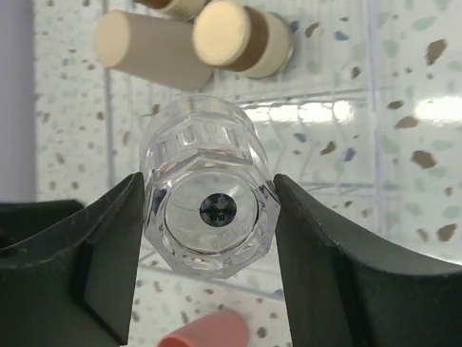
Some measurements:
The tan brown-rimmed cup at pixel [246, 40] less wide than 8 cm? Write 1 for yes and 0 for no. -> 1
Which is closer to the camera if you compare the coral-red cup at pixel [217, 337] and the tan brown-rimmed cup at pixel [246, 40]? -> the tan brown-rimmed cup
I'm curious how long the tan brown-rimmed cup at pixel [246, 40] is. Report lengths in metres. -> 0.109 m
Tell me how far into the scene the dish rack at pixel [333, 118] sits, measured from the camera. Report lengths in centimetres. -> 40.7 cm
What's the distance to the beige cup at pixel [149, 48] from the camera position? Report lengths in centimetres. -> 39.0 cm
